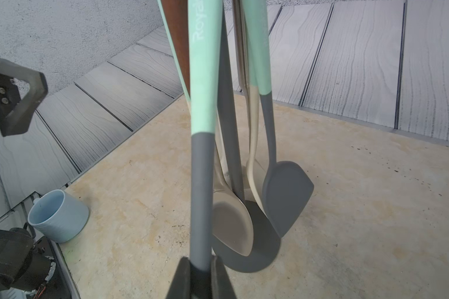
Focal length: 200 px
The breadth of the pale blue cup located at (59, 214) is about 13cm.
The pale blue cup located at (59, 214) is at a depth of 45cm.
